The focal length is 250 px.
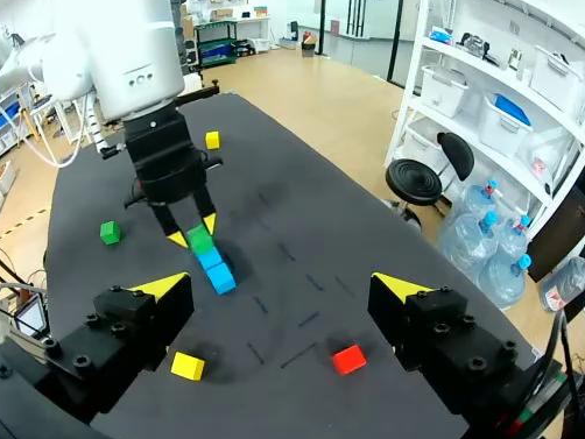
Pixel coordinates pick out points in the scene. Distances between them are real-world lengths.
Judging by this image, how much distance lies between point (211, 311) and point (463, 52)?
1.453 meters

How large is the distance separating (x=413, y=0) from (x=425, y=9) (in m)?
1.896

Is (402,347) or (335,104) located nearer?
(402,347)

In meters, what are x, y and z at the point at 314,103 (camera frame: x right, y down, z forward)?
(0.223, -1.177, 2.298)

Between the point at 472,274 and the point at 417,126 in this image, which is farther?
the point at 417,126

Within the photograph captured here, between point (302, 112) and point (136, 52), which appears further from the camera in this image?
point (302, 112)

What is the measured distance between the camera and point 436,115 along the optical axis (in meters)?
1.121

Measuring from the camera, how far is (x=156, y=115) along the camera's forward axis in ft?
0.654

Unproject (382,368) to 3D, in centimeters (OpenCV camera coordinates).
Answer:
(12.1, 20.7, 27.5)

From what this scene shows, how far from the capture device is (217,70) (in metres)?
3.019

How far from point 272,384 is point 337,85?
120.26 inches

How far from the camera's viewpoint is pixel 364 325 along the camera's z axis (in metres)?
0.318

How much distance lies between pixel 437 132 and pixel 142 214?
1562mm

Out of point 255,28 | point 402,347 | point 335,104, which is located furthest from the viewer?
point 255,28

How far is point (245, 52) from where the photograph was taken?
11.160 feet

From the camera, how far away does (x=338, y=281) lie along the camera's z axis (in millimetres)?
363

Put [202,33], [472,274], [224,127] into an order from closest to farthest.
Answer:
[224,127] → [472,274] → [202,33]

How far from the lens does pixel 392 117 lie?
218.8 cm

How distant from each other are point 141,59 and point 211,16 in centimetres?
419.3

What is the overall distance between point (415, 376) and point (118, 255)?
1.700 feet

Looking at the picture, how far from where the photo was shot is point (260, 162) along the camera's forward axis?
53.6 cm

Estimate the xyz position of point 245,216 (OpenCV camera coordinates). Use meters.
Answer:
(-0.085, -0.006, 0.440)

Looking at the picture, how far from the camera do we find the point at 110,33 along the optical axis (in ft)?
0.378
